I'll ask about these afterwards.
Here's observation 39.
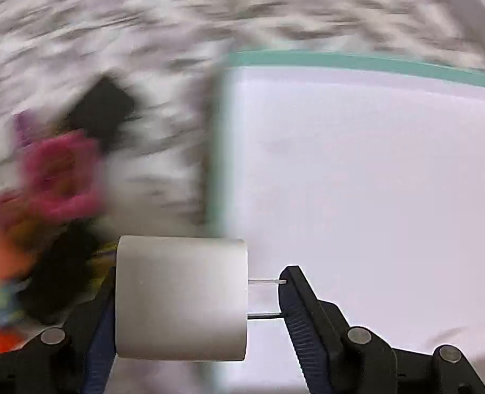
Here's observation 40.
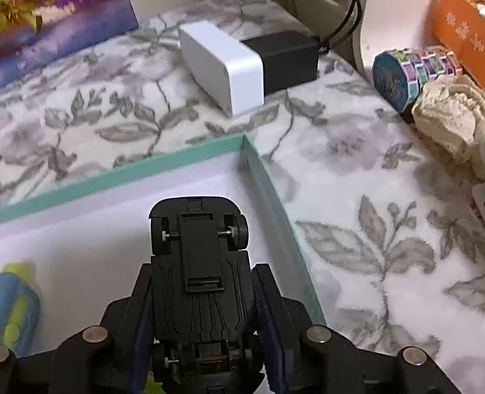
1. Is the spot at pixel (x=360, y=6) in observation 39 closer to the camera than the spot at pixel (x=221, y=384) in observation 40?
no
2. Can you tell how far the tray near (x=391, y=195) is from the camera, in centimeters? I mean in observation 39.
20.5 centimetres
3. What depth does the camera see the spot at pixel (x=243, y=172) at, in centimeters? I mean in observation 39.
21.4 centimetres
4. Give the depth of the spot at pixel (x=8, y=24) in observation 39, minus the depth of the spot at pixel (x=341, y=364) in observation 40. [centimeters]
23.7 centimetres
